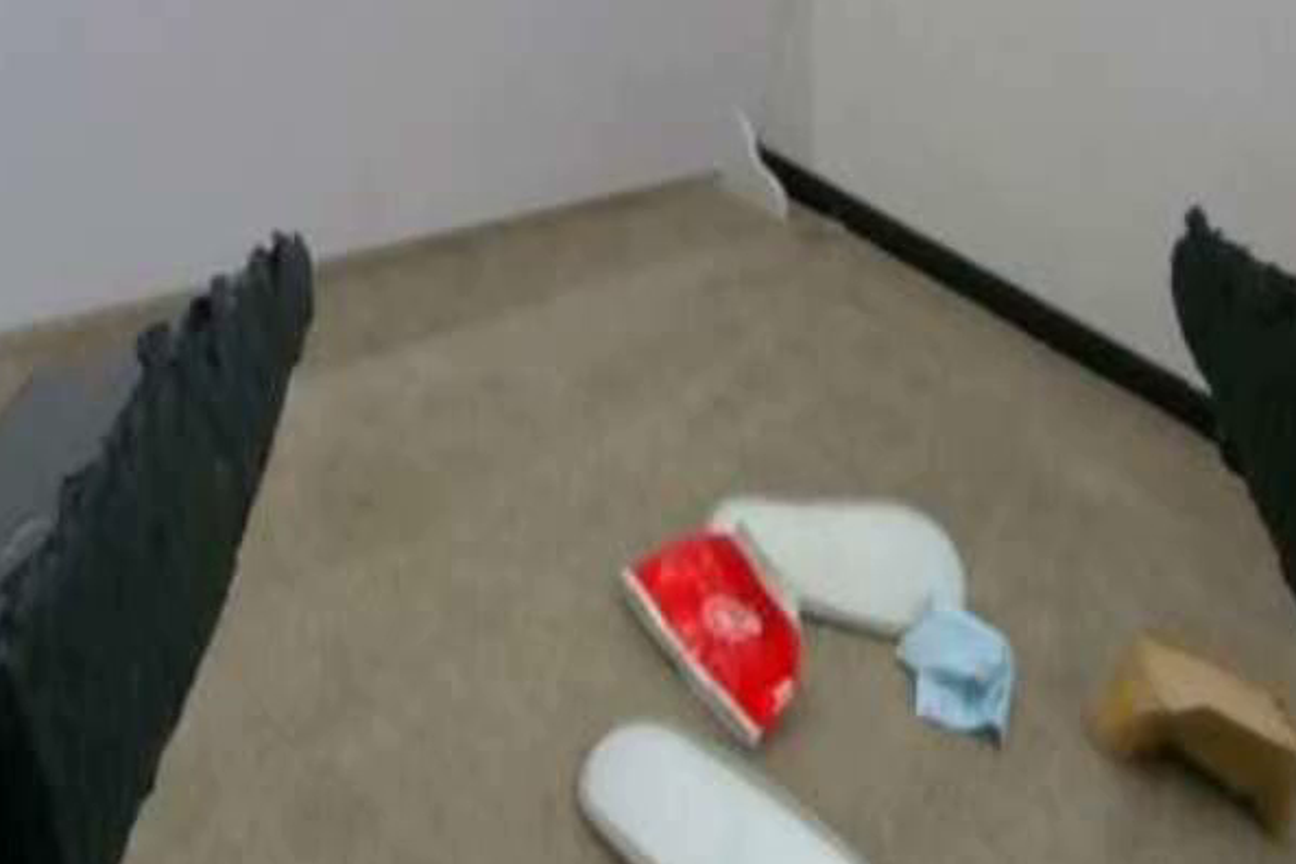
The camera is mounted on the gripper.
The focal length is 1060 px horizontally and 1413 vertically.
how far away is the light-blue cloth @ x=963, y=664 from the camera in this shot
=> 917 millimetres
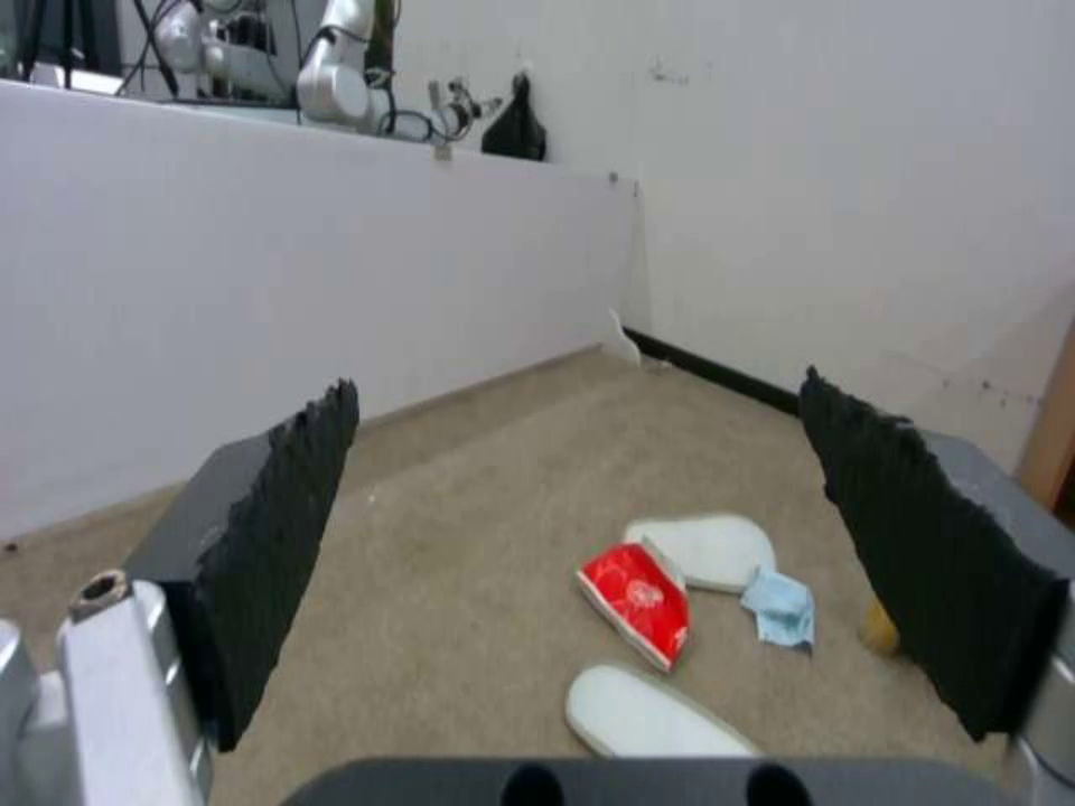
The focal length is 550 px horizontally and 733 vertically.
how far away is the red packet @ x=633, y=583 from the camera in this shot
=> 754 millimetres
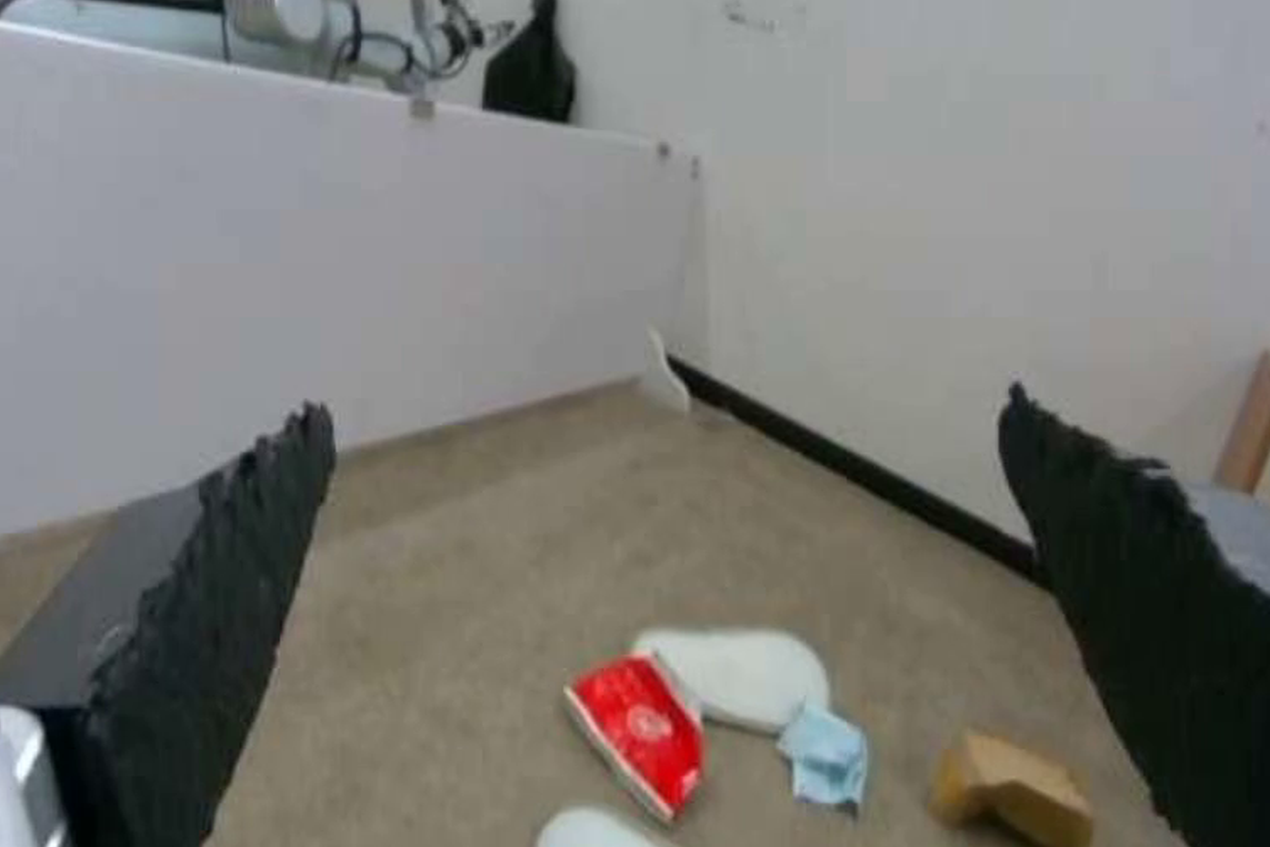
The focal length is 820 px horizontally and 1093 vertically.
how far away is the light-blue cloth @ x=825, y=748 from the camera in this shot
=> 927 millimetres
